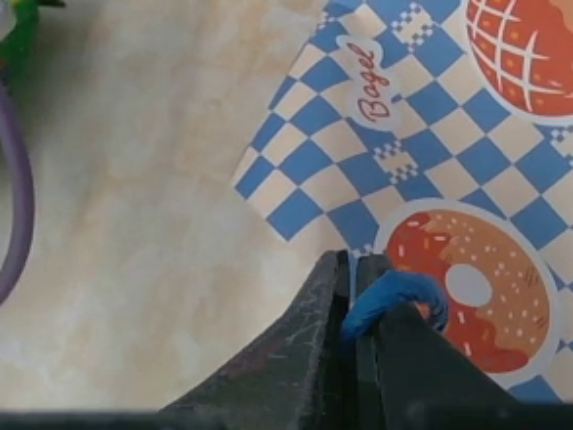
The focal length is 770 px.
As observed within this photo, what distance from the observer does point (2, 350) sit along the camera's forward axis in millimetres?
474

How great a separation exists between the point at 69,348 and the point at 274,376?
39.0 centimetres

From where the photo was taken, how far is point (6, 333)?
475mm

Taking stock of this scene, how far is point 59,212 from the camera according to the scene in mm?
472

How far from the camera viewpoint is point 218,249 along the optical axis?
0.421 m

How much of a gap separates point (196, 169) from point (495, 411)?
406mm

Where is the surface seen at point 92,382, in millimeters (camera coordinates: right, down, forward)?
(-105, 91, 443)

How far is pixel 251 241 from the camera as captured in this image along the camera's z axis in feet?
1.355

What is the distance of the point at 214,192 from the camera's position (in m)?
0.427

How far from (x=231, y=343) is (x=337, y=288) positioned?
298 millimetres

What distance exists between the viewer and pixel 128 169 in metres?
0.455

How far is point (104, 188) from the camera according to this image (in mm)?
460

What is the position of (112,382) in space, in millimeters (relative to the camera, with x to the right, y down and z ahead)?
(-93, 90, 438)

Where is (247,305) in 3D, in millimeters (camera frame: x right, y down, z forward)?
(-19, 47, 408)

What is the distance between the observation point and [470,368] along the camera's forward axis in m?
0.088
